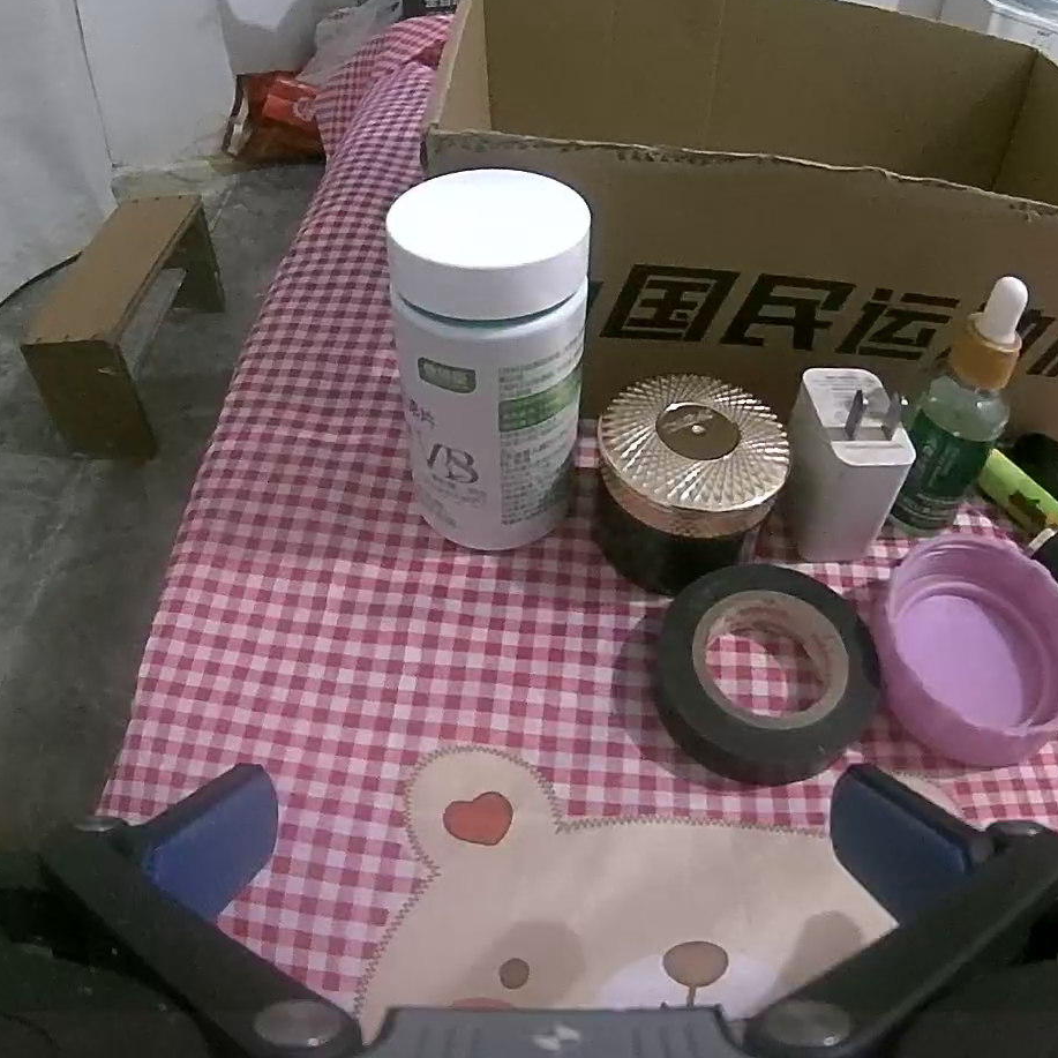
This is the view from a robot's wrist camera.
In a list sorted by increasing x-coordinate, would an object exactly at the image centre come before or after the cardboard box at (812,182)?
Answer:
Before
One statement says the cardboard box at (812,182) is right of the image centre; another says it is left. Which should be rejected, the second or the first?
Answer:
The second
